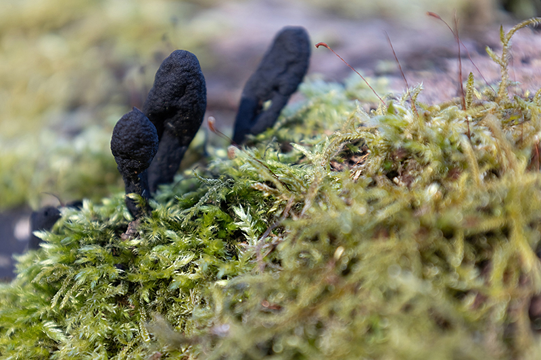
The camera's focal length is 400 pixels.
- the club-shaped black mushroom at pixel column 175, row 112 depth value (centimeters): 12
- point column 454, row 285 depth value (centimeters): 7
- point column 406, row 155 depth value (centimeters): 9
